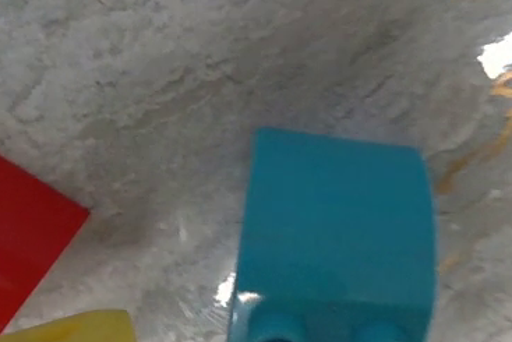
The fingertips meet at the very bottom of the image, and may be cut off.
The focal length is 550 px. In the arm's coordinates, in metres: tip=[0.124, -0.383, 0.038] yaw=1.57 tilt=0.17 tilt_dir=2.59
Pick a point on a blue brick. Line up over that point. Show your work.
Blue brick: at (335, 253)
Spot straight below the gripper: (342, 340)
Offset right in the image: about -0.001 m
Offset up in the image: about 0.019 m
Image right, in the arm's axes = (cos(yaw), sin(yaw)) = (cos(1.57), sin(1.57)) = (0.001, 1.000)
Image up, in the arm's axes = (-sin(yaw), cos(yaw)) = (-1.000, 0.001)
Move = offset right * image right + offset up * image up = -0.001 * (0.001, 1.000) + 0.019 * (-1.000, 0.001) = (-0.019, -0.001) m
New position = tip + move = (0.124, -0.383) + (-0.019, -0.001) = (0.105, -0.384) m
Length of the move = sqrt((-0.019)^2 + (-0.001)^2) = 0.019 m
Already lined up (within 0.02 m)? 0.019 < 0.02, so yes
